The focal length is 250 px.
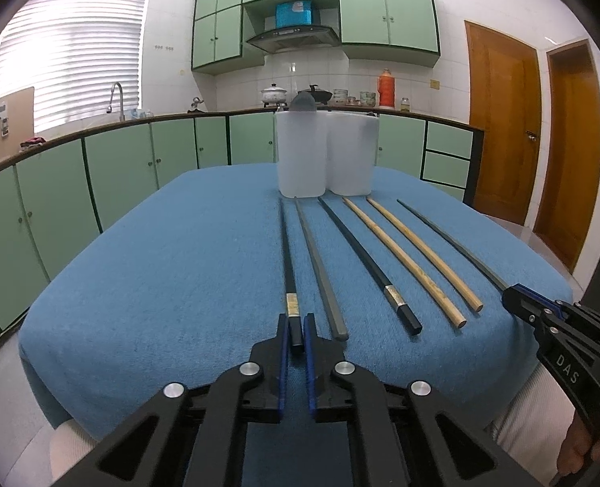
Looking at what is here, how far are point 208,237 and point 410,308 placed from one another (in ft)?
0.624

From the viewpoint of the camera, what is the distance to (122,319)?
0.126 meters

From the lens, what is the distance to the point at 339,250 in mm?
210

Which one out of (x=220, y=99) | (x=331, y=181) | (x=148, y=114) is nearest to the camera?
(x=331, y=181)

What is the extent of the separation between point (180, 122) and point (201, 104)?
3.078 ft

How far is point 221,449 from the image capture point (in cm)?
3.7

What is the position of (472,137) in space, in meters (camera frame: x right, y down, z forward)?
(1.264, -0.798, 1.362)

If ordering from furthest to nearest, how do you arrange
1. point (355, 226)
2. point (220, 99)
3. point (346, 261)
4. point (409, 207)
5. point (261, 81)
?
point (220, 99), point (261, 81), point (409, 207), point (355, 226), point (346, 261)

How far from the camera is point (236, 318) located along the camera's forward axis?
13.8cm

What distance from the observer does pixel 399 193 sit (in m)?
0.392

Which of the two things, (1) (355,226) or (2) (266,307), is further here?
(1) (355,226)

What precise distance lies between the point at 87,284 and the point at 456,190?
203.8cm

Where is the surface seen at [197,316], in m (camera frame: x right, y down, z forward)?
(-0.063, 0.044, 0.137)

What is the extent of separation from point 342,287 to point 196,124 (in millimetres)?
1962

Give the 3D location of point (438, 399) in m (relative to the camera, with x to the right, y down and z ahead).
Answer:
(0.039, 0.043, 0.050)

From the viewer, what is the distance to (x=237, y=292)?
6.22 inches

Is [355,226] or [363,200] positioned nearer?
[355,226]

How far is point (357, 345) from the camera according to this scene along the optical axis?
121mm

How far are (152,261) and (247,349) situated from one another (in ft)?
0.435

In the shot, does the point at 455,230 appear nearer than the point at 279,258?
No

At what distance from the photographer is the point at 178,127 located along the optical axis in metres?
1.481

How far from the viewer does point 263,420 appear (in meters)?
0.057

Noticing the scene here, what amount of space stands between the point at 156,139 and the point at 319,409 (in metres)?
1.741
